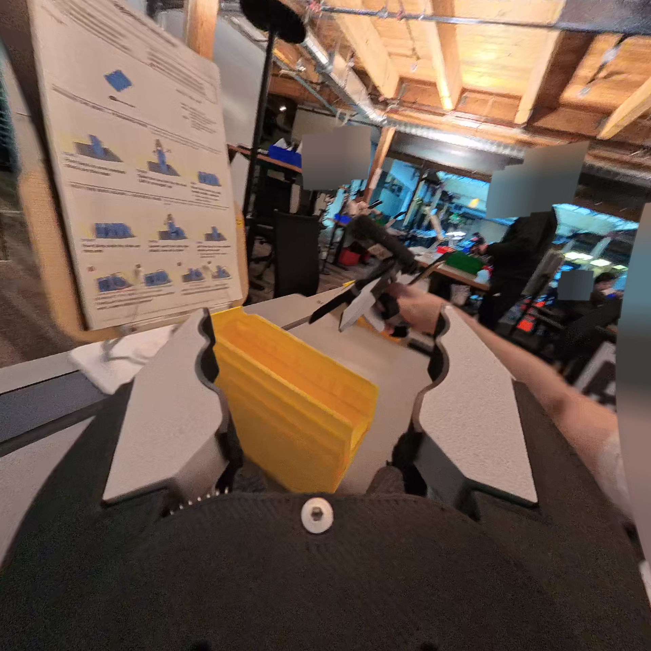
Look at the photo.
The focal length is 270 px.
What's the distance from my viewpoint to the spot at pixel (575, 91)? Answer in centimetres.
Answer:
399.6
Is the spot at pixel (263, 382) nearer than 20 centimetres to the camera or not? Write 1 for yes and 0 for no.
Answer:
0
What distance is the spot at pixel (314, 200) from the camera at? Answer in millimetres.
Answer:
3483
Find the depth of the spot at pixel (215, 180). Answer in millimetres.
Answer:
524
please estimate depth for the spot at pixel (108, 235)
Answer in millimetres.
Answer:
383
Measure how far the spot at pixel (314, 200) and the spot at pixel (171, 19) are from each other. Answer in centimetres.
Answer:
283.2
